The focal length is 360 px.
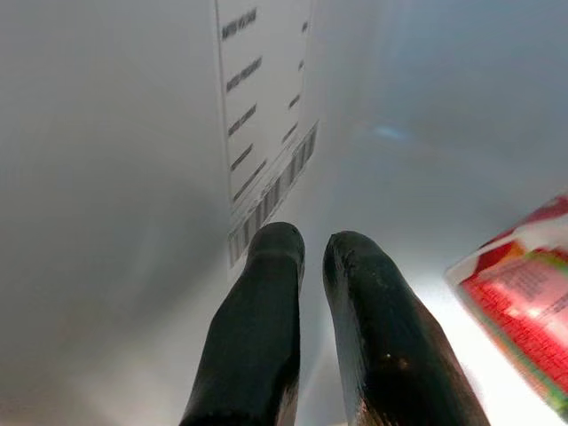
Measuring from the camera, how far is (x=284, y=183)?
0.143m

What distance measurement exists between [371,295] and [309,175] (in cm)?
10.6

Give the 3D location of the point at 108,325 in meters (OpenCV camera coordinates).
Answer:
(-0.039, 0.026, 0.080)

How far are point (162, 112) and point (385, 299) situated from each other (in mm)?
56

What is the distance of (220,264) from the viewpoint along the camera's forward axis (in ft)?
0.378

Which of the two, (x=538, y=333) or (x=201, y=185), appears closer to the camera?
(x=201, y=185)

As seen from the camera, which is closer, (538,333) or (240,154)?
(240,154)

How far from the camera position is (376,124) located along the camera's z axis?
0.725 feet

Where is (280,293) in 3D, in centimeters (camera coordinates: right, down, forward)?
(-0.1, 1.6, 6.9)

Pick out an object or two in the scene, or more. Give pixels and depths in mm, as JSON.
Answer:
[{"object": "carton", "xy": [524, 293], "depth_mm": 153}]

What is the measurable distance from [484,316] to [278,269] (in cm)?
12.3

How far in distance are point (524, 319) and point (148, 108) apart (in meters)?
0.165

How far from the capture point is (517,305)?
0.152 metres

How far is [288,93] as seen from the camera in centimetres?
11.2

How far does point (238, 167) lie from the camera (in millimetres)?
105

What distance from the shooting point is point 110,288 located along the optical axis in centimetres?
7.7

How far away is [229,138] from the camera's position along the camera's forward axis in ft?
0.310

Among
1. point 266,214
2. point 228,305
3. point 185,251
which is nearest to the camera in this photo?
point 228,305
